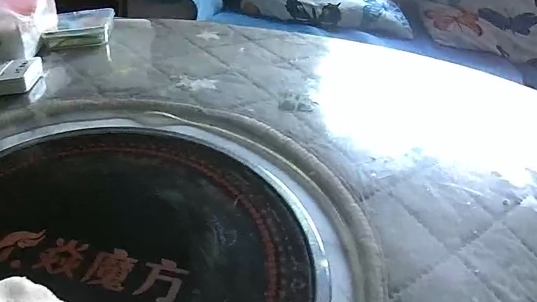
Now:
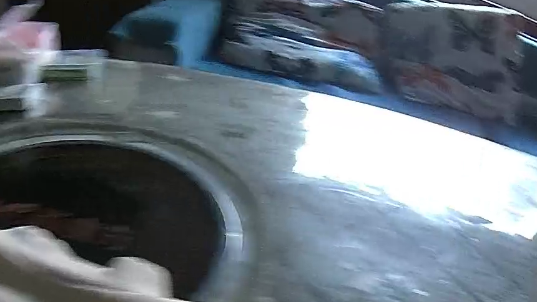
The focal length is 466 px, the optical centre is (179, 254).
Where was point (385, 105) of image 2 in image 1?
[420, 51]
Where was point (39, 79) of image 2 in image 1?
[38, 51]
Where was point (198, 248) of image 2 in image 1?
[276, 287]
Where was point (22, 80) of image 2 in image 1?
[17, 55]
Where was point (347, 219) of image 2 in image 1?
[456, 225]
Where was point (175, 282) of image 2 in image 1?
out of view
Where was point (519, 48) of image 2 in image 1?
out of view
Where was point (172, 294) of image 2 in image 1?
out of view
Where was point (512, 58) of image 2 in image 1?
out of view
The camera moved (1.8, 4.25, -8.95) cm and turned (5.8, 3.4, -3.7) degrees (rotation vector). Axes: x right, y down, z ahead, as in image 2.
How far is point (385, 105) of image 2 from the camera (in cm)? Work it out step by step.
In image 1: (420, 51)
Lens distortion: too large to triangulate
Depth ≈ 145.5 cm
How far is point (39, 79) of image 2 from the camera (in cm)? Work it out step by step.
In image 1: (38, 51)
Lens distortion: too large to triangulate
Depth ≈ 50.9 cm
